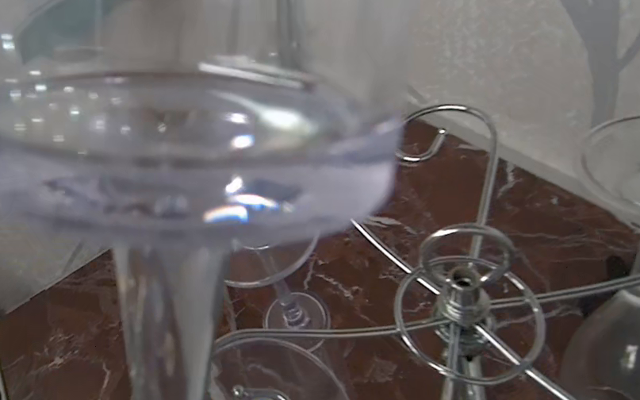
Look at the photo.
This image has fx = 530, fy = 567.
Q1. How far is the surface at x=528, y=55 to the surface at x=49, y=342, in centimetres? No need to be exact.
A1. Around 71 cm.

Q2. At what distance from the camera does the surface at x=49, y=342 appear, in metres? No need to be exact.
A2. 0.67 m or so.

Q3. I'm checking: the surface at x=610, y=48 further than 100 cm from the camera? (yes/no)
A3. No.

